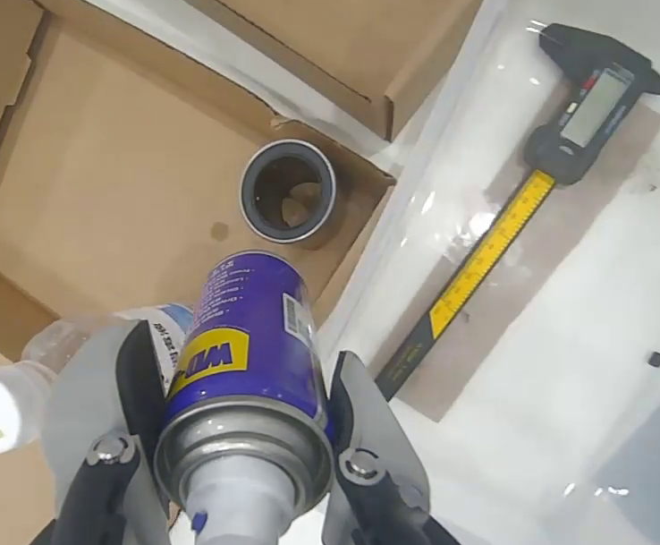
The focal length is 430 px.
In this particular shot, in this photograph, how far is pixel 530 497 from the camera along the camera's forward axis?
28.1 cm

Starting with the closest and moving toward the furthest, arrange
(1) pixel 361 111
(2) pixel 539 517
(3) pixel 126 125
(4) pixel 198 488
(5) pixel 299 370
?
1. (4) pixel 198 488
2. (5) pixel 299 370
3. (1) pixel 361 111
4. (2) pixel 539 517
5. (3) pixel 126 125

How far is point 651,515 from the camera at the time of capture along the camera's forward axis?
27.4 cm

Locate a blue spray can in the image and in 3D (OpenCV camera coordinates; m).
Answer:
(252,342), at (-0.020, 0.018, 0.113)

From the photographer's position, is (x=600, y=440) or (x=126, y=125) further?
(x=126, y=125)

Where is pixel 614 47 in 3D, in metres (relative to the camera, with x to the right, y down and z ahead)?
(0.150, -0.118, 0.271)

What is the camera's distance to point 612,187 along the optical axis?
0.923 feet

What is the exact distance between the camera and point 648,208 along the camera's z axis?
0.28 m

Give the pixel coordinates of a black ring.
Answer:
[289, 189]

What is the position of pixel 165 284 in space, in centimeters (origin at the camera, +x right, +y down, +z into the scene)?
(-12.0, 0.7, 30.7)

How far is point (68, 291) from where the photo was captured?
31.5 centimetres

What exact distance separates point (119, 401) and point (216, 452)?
27mm

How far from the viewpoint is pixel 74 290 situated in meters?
0.31

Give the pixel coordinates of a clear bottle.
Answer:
(37,387)

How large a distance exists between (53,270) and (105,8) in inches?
7.70

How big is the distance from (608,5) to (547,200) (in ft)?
0.36

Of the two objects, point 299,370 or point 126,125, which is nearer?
point 299,370

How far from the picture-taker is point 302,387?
0.10 metres

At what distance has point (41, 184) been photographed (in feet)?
1.04

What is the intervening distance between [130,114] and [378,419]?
297 mm
